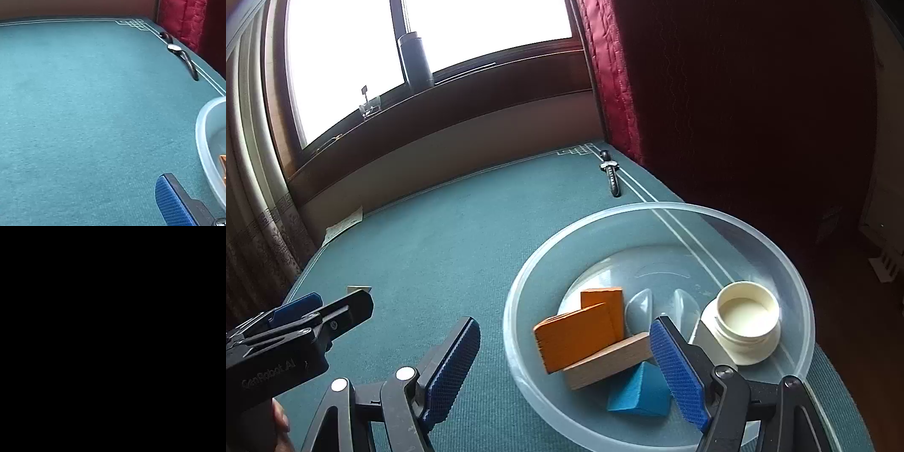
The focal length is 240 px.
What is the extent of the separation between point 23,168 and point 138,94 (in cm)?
18.9

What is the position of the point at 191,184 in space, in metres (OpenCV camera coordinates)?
(0.084, 0.073, 0.228)

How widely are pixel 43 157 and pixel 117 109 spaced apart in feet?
0.382

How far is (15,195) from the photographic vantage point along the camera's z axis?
7.17 inches

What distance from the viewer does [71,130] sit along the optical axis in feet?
0.837

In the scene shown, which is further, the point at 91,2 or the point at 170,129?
the point at 91,2

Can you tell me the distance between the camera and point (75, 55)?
0.383m

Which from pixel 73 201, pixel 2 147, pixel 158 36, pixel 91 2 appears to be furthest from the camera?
pixel 91 2

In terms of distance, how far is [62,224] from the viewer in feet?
0.568

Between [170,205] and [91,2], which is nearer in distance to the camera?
[170,205]

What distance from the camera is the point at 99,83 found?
33.3 cm

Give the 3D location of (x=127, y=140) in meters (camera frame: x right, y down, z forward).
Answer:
(0.016, 0.030, 0.258)

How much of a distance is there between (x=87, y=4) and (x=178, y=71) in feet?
1.058

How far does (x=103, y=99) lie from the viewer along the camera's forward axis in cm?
30.6

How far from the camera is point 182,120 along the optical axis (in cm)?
30.3

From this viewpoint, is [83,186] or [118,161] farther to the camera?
[118,161]

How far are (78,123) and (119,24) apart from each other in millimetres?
358

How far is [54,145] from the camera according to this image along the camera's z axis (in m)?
0.235

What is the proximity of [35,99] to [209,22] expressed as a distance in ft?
1.264

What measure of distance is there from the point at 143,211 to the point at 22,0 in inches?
20.85

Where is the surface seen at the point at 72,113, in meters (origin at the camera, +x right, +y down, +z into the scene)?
(-0.048, 0.000, 0.276)

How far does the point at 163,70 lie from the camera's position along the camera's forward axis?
39.7 cm

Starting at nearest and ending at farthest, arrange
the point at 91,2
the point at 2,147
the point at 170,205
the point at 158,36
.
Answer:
1. the point at 170,205
2. the point at 2,147
3. the point at 158,36
4. the point at 91,2
